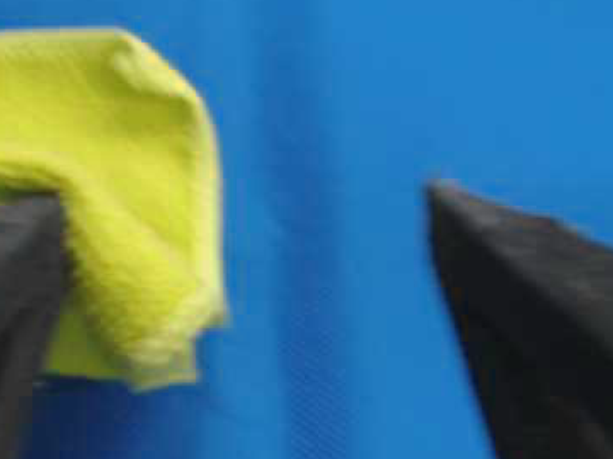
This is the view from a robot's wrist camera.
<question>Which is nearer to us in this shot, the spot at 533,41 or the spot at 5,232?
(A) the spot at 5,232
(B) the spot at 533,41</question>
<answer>(A)</answer>
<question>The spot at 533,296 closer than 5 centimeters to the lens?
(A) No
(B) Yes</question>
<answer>(A)</answer>
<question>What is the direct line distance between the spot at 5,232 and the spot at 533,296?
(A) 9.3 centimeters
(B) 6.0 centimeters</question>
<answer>(B)</answer>
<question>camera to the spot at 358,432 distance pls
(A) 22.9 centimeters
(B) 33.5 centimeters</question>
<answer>(A)</answer>
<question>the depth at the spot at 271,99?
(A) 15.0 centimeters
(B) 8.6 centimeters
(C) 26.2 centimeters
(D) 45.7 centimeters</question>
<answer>(C)</answer>
